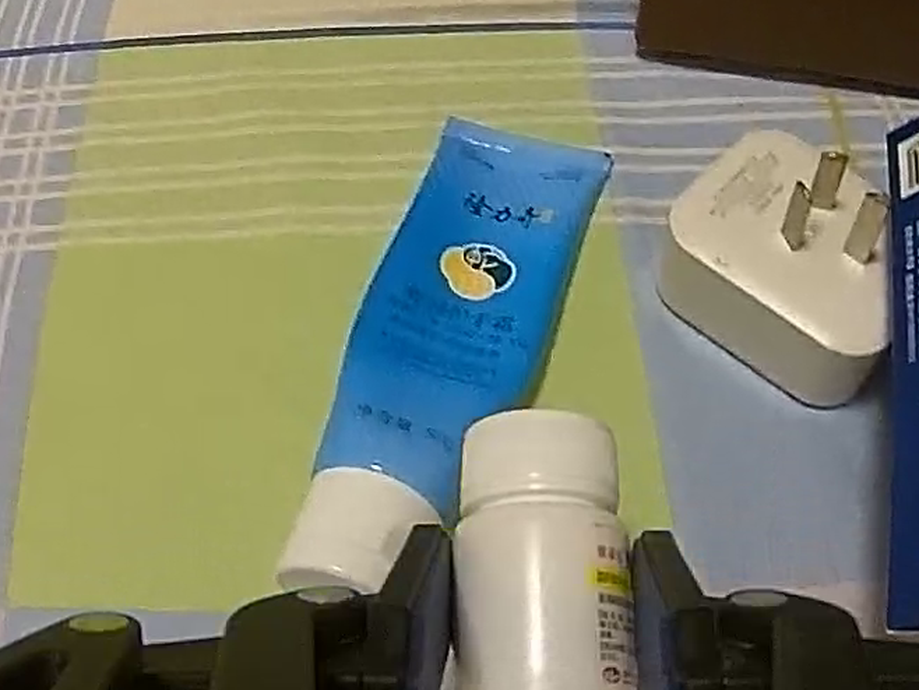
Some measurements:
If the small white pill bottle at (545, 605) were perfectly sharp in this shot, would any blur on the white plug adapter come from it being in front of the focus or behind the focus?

behind the focus

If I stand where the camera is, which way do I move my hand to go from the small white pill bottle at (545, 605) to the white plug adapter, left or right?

right

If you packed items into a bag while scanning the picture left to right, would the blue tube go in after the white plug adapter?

no

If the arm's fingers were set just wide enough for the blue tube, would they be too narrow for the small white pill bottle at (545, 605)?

no

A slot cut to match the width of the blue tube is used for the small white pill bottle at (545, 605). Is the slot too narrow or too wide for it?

too wide

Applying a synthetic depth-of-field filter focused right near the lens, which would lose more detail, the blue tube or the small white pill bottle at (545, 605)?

the blue tube

